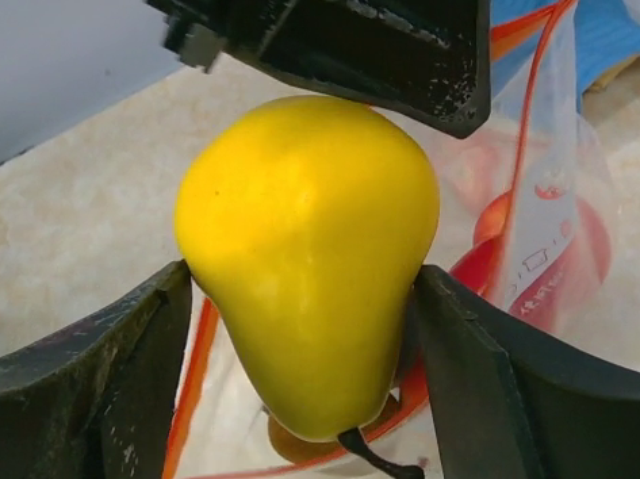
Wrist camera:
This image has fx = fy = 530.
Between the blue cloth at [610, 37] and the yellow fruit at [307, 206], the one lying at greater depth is the blue cloth.
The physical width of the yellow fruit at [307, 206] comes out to 6cm.
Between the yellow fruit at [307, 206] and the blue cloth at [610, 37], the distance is 44cm.
